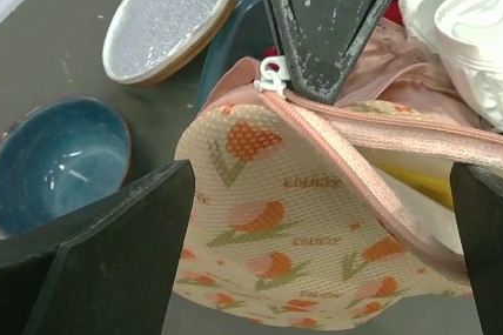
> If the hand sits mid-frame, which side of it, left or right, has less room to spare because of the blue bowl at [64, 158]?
left
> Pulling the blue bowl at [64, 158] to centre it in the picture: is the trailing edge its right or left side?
left
